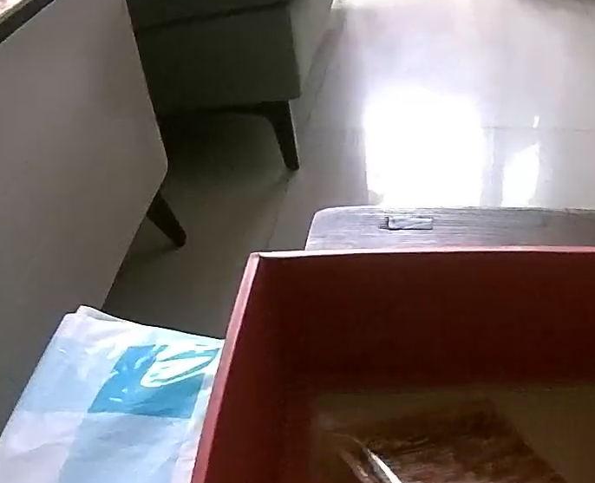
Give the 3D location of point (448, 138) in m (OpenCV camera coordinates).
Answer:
(0.223, -0.161, 0.960)

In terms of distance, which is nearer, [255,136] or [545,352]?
[545,352]

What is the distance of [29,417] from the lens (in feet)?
0.967

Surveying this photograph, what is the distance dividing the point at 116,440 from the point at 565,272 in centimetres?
20.6

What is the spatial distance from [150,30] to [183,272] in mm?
306

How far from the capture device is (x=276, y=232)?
32.29 inches

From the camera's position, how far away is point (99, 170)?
0.600m

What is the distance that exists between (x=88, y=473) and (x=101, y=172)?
0.393m

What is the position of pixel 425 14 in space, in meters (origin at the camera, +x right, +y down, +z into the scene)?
(0.272, -0.543, 1.436)

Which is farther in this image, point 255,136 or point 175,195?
point 255,136

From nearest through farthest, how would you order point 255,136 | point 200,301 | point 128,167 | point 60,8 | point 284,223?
1. point 60,8
2. point 128,167
3. point 200,301
4. point 284,223
5. point 255,136

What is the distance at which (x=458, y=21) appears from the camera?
4.510 ft

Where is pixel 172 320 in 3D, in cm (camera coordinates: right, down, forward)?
(-14.2, 8.4, 71.7)

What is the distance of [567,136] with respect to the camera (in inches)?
36.60

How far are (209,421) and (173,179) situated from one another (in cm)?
79.9

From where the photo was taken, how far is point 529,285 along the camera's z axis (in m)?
0.243

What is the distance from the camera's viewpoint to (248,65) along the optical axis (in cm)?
79.9

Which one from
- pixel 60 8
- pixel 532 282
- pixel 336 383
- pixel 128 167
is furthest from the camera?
pixel 128 167

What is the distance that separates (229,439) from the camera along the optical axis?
197 mm

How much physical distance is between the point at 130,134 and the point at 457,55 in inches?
30.22

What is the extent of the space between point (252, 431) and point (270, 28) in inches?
25.05

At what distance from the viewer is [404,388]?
27.0 cm

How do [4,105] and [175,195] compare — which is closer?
[4,105]
